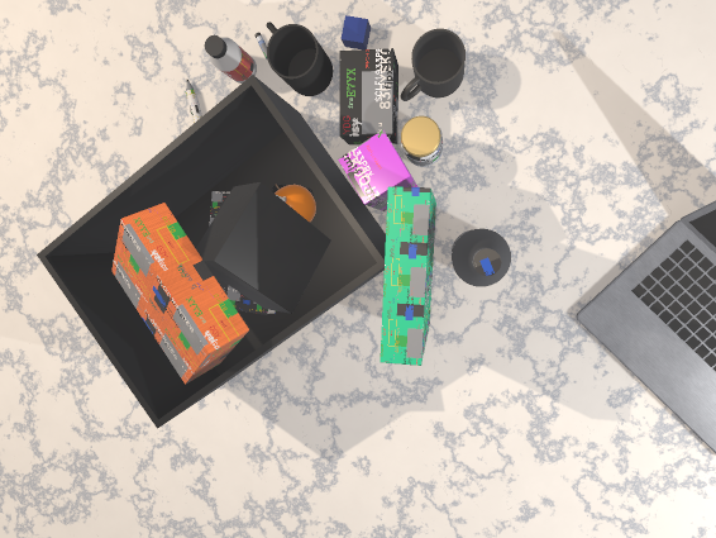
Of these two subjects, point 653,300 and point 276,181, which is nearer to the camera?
point 653,300

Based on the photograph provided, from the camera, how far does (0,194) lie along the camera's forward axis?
102.8cm

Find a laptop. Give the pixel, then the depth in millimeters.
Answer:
(698, 318), 829 millimeters

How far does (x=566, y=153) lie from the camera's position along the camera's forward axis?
0.858m

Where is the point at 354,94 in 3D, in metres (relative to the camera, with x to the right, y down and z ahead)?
(-0.005, -0.261, 0.822)

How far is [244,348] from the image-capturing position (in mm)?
965

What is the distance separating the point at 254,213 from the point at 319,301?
0.258 metres

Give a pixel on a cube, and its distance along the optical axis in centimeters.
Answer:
(356, 32), 86.5 centimeters

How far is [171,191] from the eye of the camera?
85.5 cm

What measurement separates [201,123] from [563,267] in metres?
0.586

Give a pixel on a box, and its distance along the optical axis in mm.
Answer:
(407, 275), 636 mm

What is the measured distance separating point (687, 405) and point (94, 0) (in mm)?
1201

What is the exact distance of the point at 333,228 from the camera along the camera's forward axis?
0.925m

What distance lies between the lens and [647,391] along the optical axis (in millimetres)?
860

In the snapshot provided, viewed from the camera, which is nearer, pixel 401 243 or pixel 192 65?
pixel 401 243

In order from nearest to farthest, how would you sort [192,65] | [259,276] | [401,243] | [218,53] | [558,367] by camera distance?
[401,243] → [259,276] → [218,53] → [558,367] → [192,65]

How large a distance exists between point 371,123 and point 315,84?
0.123 metres

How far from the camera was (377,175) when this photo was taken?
2.287ft

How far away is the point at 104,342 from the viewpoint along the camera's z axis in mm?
768

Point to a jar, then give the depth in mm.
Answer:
[421,141], 782 mm

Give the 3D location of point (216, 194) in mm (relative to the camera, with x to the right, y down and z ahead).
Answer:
(-224, -118, 871)
